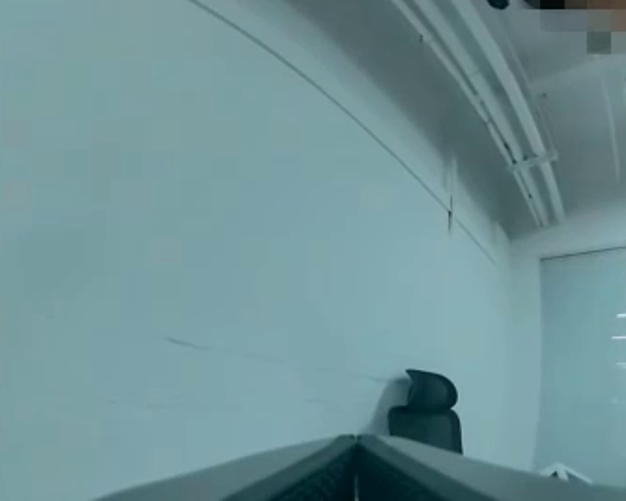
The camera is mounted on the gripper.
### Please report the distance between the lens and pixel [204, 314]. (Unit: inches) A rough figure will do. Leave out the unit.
28

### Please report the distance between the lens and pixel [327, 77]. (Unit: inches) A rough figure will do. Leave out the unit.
49

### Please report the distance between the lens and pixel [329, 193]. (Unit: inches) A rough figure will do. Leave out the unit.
42

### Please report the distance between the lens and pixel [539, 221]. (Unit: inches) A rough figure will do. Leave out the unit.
86

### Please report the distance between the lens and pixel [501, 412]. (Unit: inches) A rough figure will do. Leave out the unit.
67

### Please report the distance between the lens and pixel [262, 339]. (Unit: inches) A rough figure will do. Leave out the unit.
31

